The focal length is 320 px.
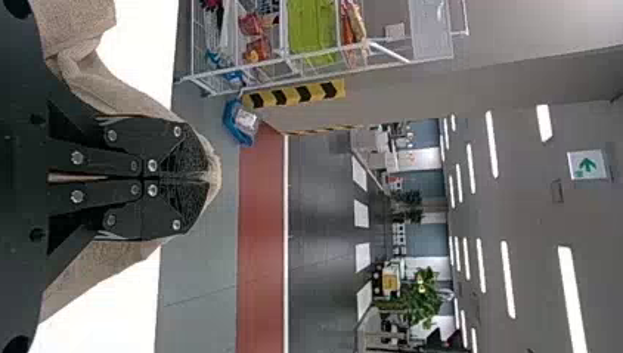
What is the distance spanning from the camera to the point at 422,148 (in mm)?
13850

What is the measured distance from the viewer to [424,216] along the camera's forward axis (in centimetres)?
1359.9

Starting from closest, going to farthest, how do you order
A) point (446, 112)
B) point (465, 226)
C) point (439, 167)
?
point (446, 112), point (465, 226), point (439, 167)

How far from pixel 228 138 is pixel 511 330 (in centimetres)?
594.8

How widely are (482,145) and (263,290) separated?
6.11 meters

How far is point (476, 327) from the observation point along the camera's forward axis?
8.45 metres

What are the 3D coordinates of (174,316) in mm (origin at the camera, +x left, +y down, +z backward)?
(700, 720, -1646)

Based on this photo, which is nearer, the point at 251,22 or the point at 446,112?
the point at 251,22

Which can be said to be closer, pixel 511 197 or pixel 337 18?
pixel 337 18

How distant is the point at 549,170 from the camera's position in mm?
3582

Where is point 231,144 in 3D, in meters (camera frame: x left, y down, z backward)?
(0.572, -0.232, -2.292)

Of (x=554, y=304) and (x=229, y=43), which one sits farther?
(x=554, y=304)

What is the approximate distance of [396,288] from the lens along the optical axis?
8.18m

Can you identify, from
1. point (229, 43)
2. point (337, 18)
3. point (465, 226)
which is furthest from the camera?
point (465, 226)

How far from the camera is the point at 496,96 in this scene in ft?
7.63

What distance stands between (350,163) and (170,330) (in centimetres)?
528.8

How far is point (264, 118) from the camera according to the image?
107.80 inches

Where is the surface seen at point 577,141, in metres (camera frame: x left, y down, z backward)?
(-2.488, -0.332, -2.925)

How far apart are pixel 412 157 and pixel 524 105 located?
38.595 feet

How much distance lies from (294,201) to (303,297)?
105.1 cm

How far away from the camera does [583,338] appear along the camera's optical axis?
3.02m

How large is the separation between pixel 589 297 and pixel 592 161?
136.9 centimetres

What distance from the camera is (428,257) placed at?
43.912 ft
